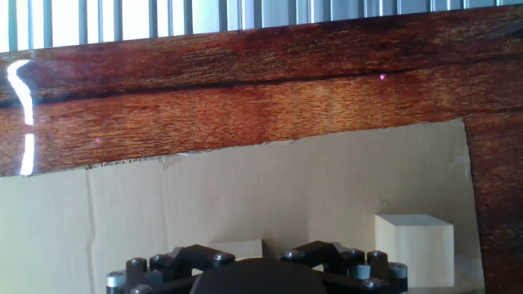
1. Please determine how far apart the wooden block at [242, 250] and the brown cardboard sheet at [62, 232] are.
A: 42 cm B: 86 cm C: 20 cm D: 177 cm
C
